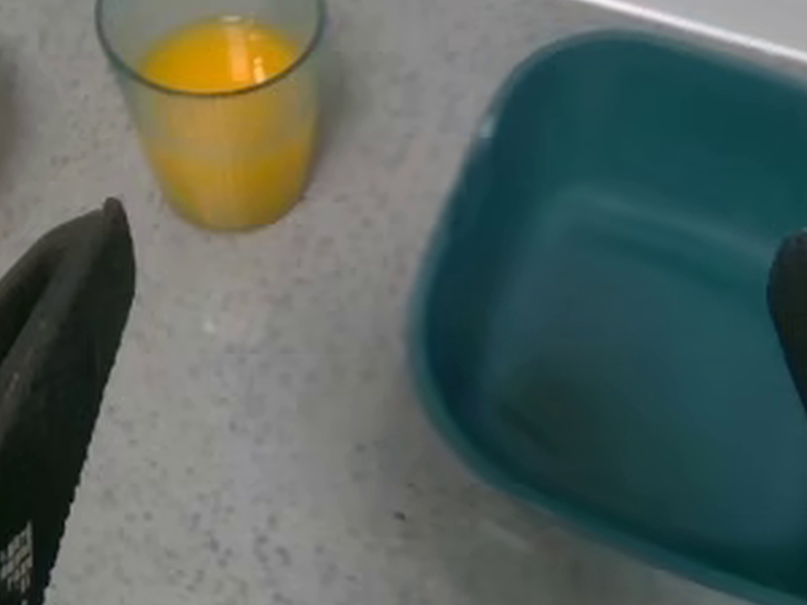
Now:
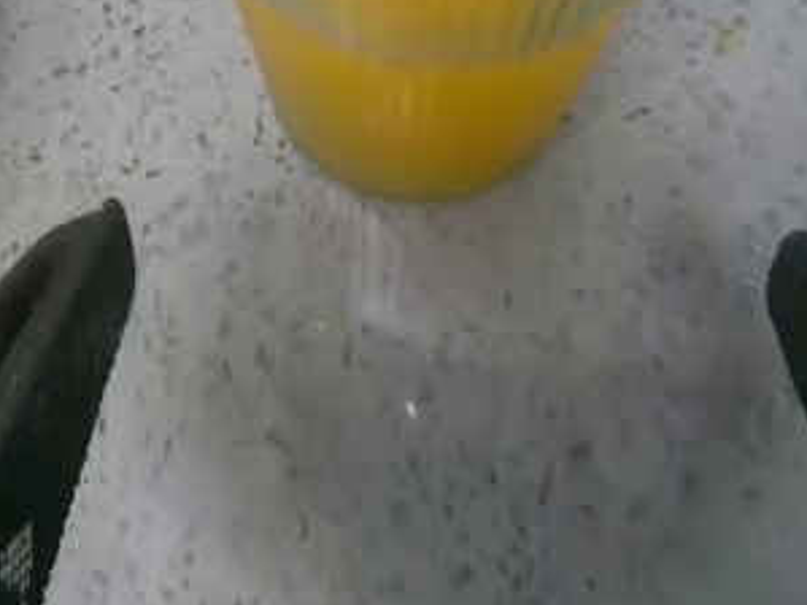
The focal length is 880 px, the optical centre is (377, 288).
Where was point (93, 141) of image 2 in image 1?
[67, 196]
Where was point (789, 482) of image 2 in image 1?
[386, 373]
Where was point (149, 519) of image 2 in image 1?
hidden
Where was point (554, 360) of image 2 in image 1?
[280, 311]
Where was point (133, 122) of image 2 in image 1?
[88, 188]
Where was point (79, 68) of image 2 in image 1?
[64, 161]
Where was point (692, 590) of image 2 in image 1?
[330, 417]
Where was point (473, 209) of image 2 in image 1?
[251, 240]
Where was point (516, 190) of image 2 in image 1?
[274, 232]
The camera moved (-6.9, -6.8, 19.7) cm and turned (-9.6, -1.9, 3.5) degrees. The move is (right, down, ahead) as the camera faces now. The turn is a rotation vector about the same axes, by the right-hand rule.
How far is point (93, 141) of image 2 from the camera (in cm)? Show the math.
Same point in image 1: (67, 196)
Lens distortion: small
With the camera's turn undone = (67, 196) rotated by (9.6, 1.9, -3.5) degrees = (81, 64)
Parallax in y = 64 - 141 = -77 px
Pixels from centre = 64 - 288 = -224 px
Depth = (focal length · move down - pixels from centre · move ahead) / parallax = (880 · (-6.8) - (-224) · 19.7) / (-77) = (-5984 - (-4412.8)) / (-77) = -1571.2 / (-77) = 20.4 cm
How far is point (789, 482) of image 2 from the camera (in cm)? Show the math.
Same point in image 1: (386, 373)
Lens distortion: small
With the camera's turn undone = (386, 373) rotated by (9.6, 1.9, -3.5) degrees = (416, 224)
Parallax in x = 416 - 789 = -373 px
Pixels from centre = 416 - 377 = 39 px
Depth = (focal length · move right - pixels from centre · move ahead) / parallax = (880 · (-6.9) - 39 · 19.7) / (-373) = (-6072 - 768.3) / (-373) = -6840.3 / (-373) = 18.3 cm
